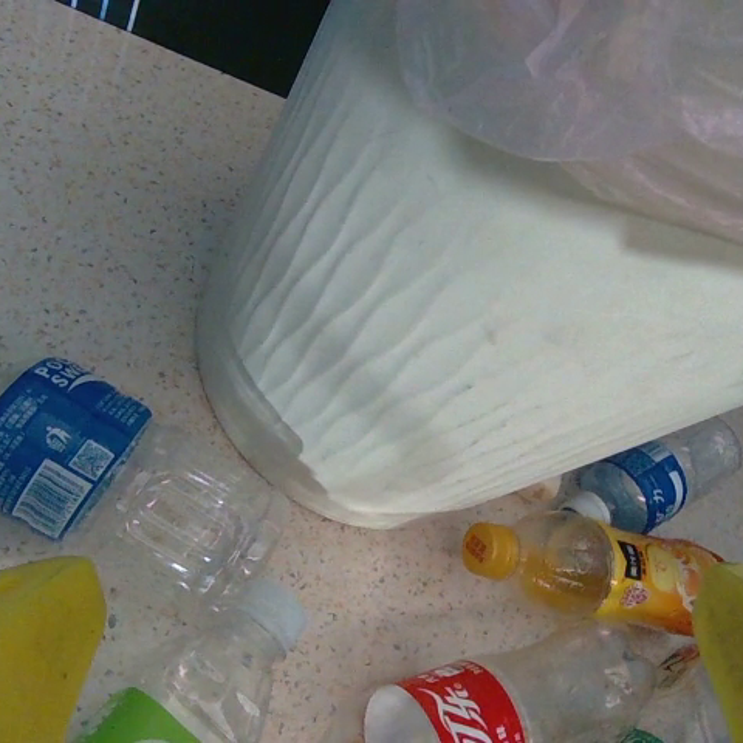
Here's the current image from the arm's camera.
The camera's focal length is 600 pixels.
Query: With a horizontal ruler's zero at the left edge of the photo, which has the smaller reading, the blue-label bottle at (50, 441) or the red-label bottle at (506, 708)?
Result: the blue-label bottle
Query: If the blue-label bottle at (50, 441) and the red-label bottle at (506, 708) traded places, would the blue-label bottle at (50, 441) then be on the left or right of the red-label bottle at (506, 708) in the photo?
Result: right
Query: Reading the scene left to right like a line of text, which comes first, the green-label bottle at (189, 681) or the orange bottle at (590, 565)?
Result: the green-label bottle
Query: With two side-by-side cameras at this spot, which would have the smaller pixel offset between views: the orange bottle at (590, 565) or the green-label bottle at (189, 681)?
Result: the orange bottle
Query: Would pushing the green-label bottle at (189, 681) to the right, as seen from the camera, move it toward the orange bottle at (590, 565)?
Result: yes
